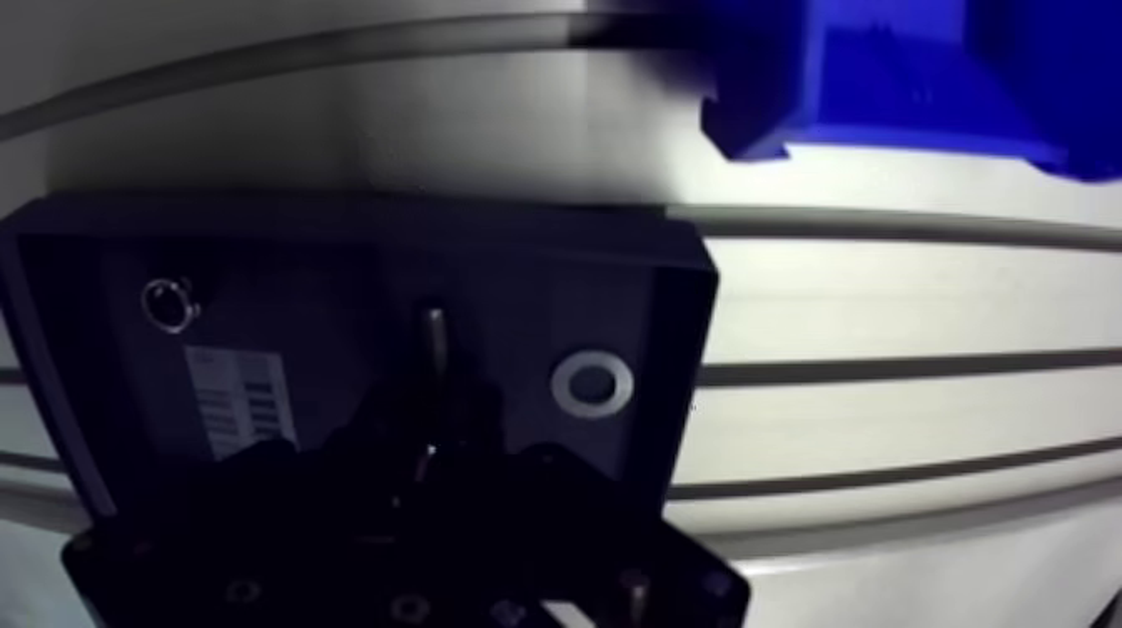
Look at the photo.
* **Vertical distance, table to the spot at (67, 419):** 1.2 inches
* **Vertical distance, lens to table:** 6.2 inches
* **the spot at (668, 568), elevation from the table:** 3.7 inches
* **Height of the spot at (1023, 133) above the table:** 1.3 inches
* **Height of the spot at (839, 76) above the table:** 0.8 inches
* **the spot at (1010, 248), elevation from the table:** 0.0 inches
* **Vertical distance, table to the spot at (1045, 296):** 0.0 inches
